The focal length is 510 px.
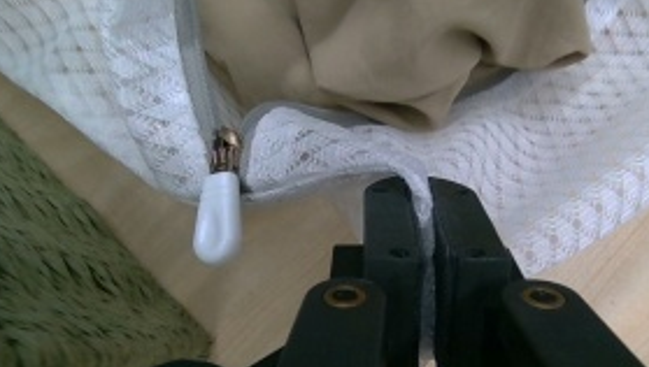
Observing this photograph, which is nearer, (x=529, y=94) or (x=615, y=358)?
(x=615, y=358)

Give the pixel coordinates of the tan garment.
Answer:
(415, 22)

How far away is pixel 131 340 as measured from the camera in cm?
11.8

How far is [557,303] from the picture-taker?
7.0 cm

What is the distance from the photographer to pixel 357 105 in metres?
0.168

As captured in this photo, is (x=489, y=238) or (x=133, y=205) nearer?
(x=489, y=238)

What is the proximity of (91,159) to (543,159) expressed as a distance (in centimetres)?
16.2

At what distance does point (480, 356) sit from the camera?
0.082m

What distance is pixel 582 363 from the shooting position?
5.6 cm

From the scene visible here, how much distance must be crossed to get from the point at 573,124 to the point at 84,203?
17.5 cm

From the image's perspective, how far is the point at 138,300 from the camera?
0.479 feet

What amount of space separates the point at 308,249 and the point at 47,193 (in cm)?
8.2

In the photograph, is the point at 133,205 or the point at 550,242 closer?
the point at 550,242

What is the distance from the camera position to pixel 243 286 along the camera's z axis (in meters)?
0.179

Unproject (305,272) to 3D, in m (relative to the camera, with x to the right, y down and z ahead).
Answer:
(-0.006, 0.032, 0.179)

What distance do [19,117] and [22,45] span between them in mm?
29

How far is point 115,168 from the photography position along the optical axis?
193mm

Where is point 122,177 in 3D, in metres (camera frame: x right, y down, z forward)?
(-0.072, -0.002, 0.192)
